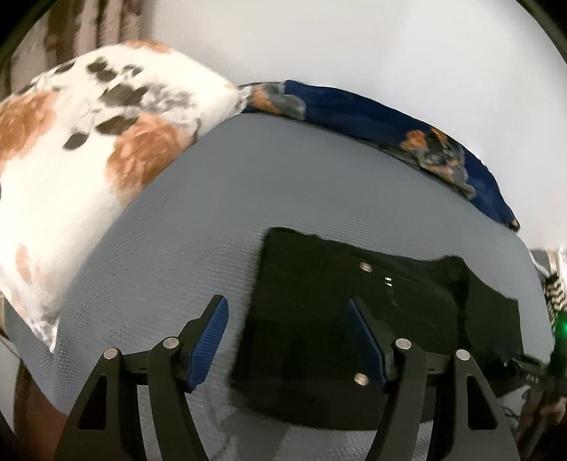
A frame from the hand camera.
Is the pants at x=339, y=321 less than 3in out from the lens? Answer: nope
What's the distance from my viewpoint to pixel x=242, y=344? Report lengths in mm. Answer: 172mm
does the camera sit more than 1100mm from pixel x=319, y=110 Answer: nope
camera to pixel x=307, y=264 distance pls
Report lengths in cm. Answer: 19cm
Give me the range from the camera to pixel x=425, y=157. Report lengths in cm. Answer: 46cm
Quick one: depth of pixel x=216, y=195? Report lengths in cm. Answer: 28cm
